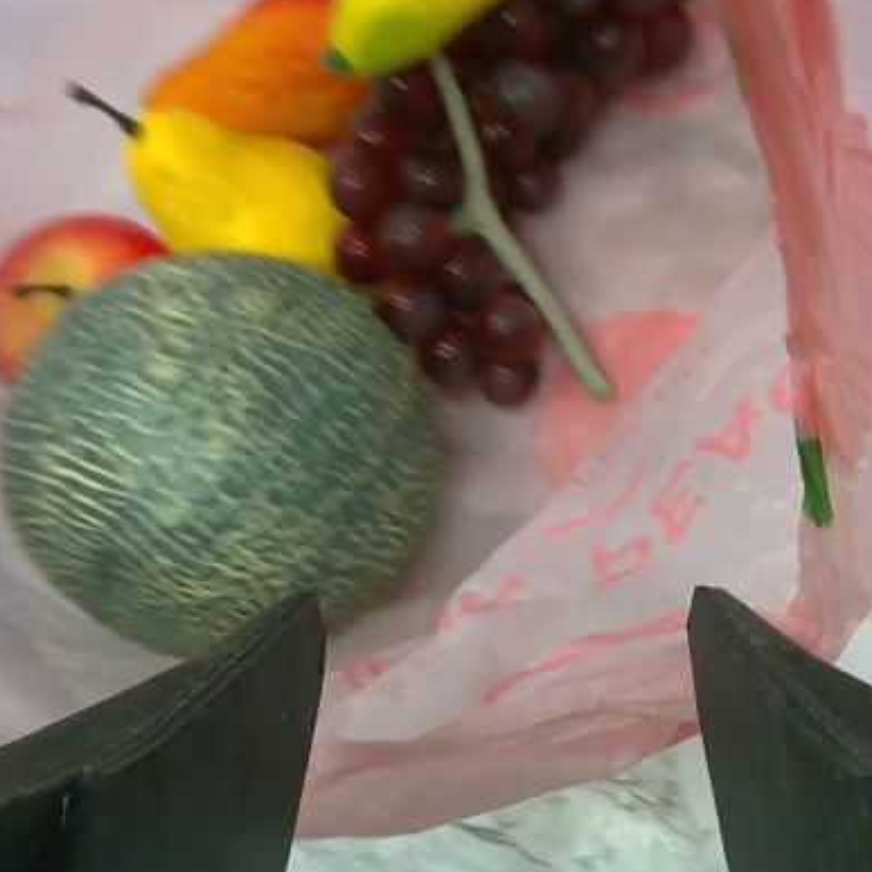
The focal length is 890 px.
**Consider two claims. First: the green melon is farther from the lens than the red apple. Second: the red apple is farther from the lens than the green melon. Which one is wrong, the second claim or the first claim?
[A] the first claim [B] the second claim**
[A]

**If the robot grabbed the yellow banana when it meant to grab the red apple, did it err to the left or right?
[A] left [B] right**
[B]

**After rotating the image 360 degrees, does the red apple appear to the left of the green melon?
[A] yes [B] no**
[A]

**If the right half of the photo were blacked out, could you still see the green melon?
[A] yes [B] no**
[A]

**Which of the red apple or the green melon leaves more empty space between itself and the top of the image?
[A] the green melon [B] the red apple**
[A]

